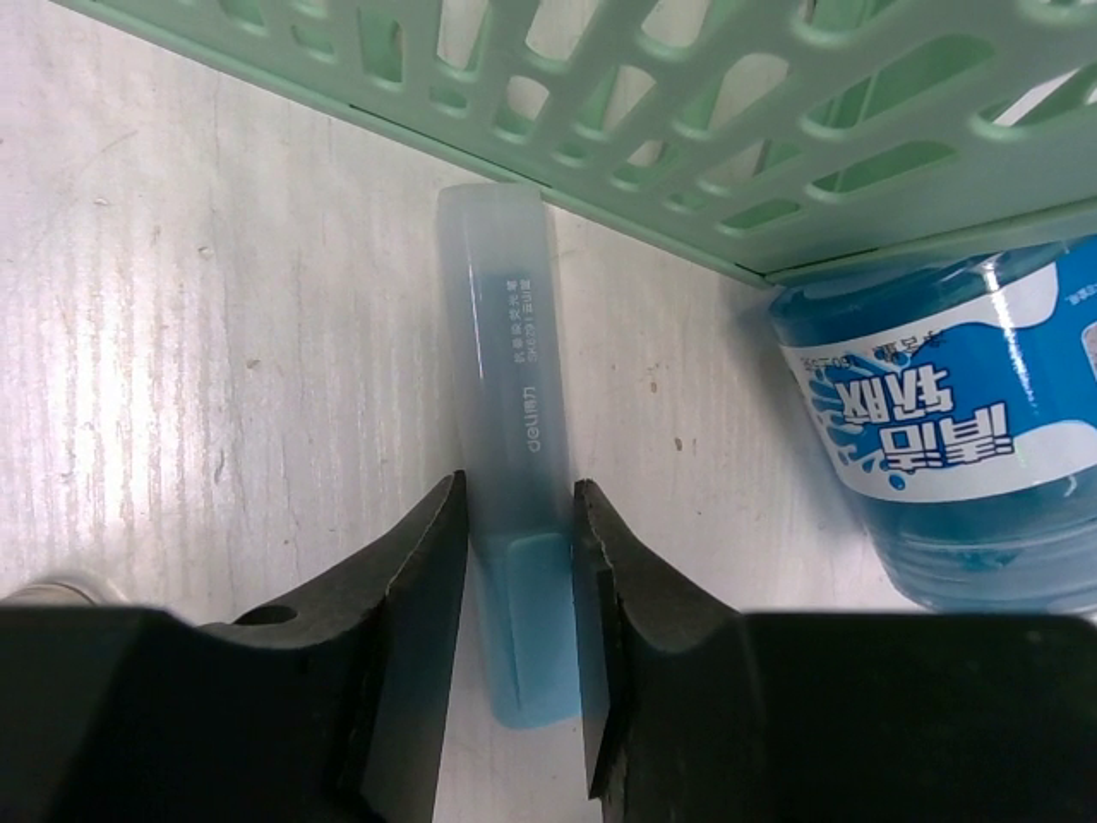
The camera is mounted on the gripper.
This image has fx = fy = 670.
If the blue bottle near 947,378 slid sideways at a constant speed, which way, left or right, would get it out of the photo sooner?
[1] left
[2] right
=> [2] right
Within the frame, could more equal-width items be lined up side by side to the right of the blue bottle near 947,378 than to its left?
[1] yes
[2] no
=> [2] no
